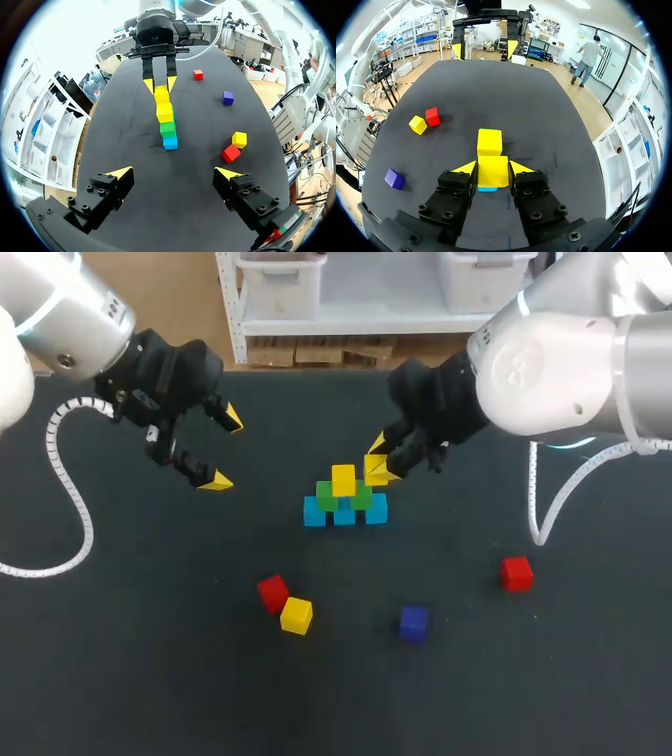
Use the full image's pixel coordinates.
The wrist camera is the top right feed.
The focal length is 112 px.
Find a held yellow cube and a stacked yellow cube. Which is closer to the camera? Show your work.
Held yellow cube: pixel (492, 170), depth: about 9.9 cm
Stacked yellow cube: pixel (490, 142), depth: about 13.5 cm
Compare the depths: 9.9 < 13.5
Closer: held yellow cube
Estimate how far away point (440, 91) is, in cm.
32.8
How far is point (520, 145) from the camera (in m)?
0.239
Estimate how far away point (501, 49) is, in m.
2.965
